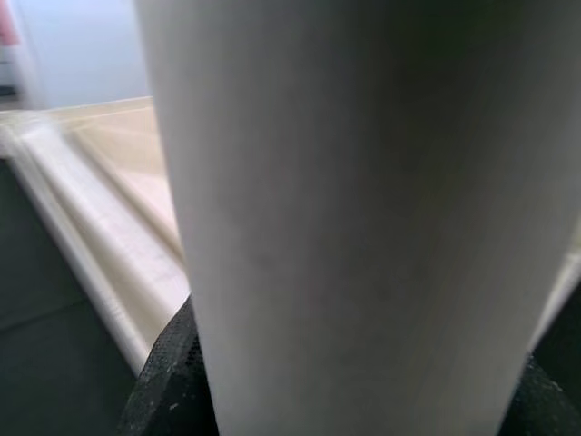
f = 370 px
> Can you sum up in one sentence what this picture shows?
A close-up, blurry view of a smooth grey tapered object between dark gripper fingers, with a pale cream-coloured edged surface and a dark area behind it.
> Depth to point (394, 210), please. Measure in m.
About 0.048 meters from the camera.
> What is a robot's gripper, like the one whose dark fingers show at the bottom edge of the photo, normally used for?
Grasping and holding objects.
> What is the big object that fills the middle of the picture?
It is a blurry, plain grey object with a smooth surface that narrows towards the bottom, perhaps a cup.
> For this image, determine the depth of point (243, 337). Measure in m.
The camera is 0.061 meters from point (243, 337).
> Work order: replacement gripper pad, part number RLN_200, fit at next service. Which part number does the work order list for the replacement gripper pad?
The part number listed is RLN_200.
